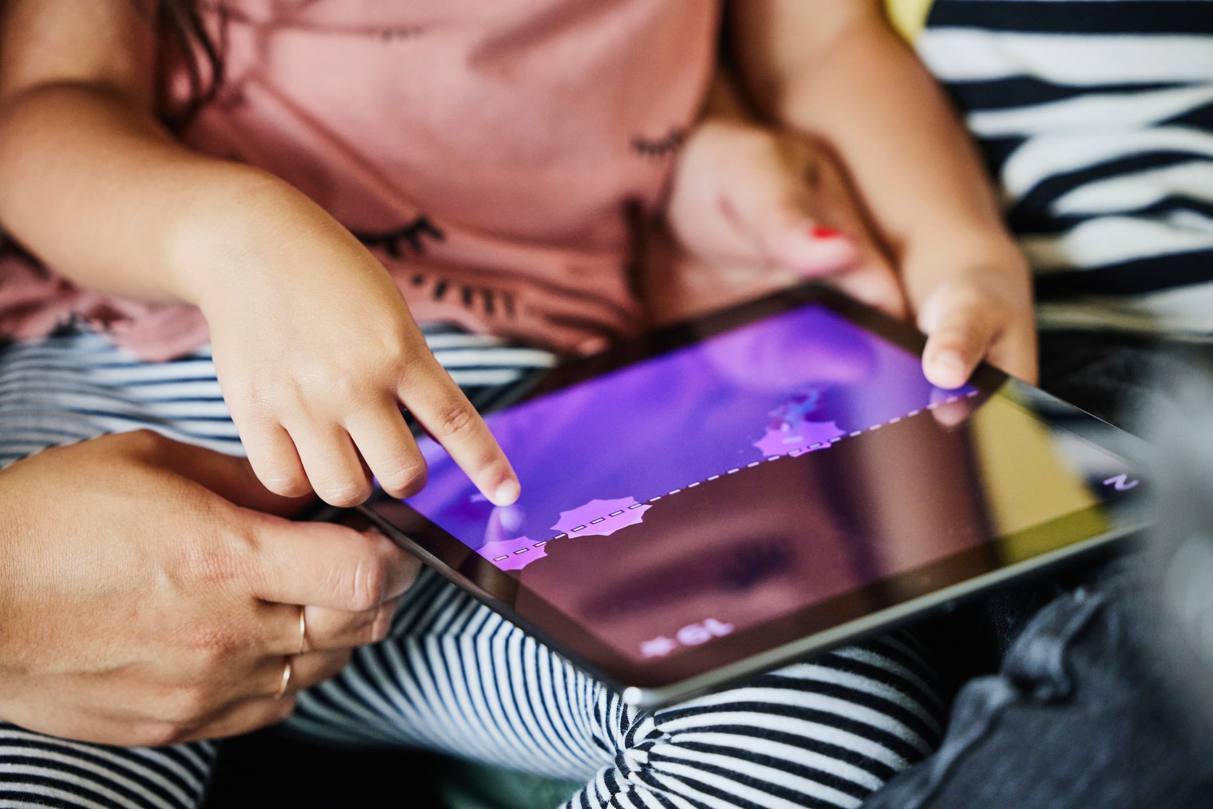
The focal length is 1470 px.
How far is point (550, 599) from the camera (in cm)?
41.9
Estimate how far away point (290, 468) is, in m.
0.45
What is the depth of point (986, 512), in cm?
43.2
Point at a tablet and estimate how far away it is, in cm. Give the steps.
Position in the image: (761, 496)
Edges: (379, 527), (1118, 453)
Size in the image = sqrt((1118 - 379)^2 + (527 - 453)^2) = 743 px
Physical size: about 23.0 cm
Depth = focal length * physical size / size in the image = 1470 * 23.0 / 743 = 45.5 cm
